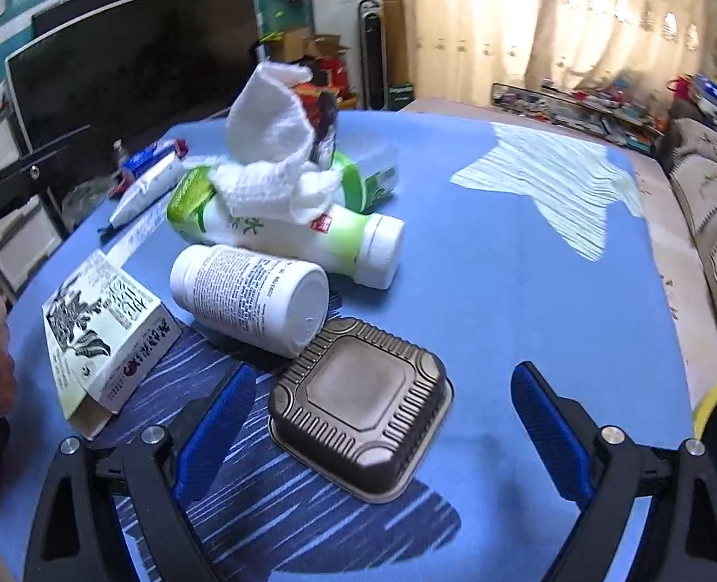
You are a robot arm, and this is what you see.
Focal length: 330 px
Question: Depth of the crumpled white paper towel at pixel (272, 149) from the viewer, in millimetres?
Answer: 165 millimetres.

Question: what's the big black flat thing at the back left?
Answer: it looks like a tv screen.

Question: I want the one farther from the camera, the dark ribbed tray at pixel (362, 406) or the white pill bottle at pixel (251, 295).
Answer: The white pill bottle.

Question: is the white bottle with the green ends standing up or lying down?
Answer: it's lying on its side.

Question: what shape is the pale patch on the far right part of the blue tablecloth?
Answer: a star with wavy lines

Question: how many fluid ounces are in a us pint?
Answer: 16 fluid ounces

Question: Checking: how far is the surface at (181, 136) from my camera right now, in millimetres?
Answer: 427 millimetres.

